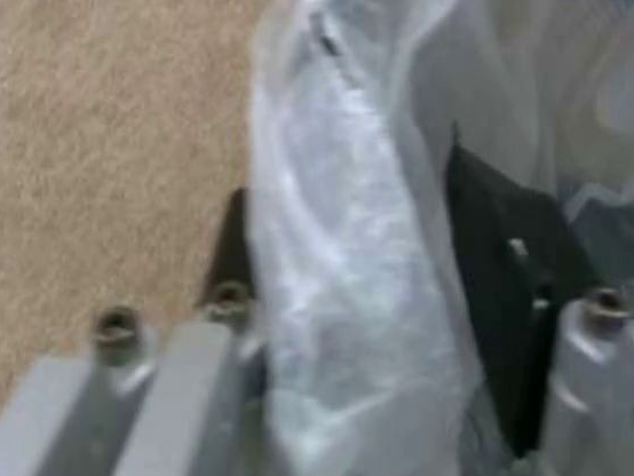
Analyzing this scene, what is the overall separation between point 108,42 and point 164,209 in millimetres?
102

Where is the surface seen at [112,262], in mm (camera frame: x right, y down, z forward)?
(-122, 11, 342)

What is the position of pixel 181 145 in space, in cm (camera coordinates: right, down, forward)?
(-8.4, -4.4, 35.3)

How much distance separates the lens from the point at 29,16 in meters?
0.388

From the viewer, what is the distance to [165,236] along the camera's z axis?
342mm

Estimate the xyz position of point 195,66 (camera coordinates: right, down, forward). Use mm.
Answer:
(-78, -84, 363)

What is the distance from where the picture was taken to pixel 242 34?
0.364 metres

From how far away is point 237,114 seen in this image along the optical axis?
353mm

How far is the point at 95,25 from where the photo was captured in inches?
14.94

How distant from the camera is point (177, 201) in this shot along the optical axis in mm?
345

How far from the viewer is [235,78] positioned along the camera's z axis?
0.357 m

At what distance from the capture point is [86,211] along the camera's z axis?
0.351 metres

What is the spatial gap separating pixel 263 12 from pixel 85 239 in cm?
15.6

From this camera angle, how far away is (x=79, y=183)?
356 millimetres

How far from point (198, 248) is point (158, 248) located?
2.5cm

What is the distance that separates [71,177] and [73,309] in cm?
6.4
